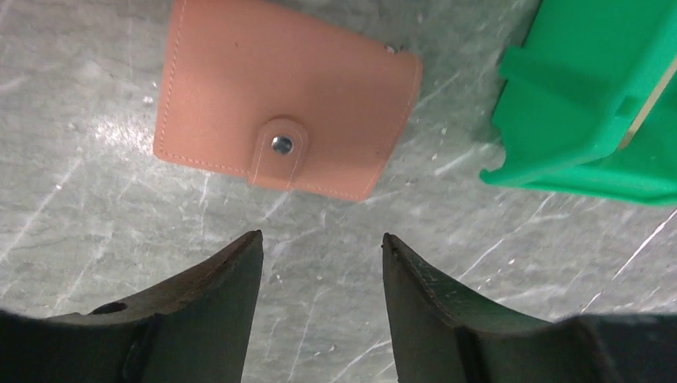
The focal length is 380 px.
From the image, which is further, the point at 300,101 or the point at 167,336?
the point at 300,101

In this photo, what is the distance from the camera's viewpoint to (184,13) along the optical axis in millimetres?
139

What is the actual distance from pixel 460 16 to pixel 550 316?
254 mm

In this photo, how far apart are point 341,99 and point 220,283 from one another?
10.1cm

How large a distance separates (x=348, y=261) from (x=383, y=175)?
0.063 m

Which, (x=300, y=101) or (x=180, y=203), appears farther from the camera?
(x=180, y=203)

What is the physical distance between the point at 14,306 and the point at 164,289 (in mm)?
201

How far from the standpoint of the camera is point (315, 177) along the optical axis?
0.609ft

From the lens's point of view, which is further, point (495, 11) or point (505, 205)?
point (505, 205)

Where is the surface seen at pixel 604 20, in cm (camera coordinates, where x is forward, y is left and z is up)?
(13.7, -9.7, 6.2)

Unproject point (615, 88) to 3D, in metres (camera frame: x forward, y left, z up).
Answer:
(0.127, -0.093, 0.035)

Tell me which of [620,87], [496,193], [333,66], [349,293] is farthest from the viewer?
[349,293]

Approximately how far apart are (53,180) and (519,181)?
0.227 meters

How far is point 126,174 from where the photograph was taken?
0.622ft

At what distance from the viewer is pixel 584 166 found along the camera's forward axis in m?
0.180

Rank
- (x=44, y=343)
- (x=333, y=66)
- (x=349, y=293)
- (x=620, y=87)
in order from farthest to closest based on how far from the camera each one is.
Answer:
(x=349, y=293) → (x=333, y=66) → (x=620, y=87) → (x=44, y=343)

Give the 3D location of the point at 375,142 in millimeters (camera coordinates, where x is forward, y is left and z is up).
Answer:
(181, -18, 23)

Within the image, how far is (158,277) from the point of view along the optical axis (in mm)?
224

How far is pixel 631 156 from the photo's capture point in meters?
0.196

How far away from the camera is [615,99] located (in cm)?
12.6

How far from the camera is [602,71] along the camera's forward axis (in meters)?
0.134

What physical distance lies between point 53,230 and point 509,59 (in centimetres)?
24.9

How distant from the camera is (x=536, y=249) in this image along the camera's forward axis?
0.266m
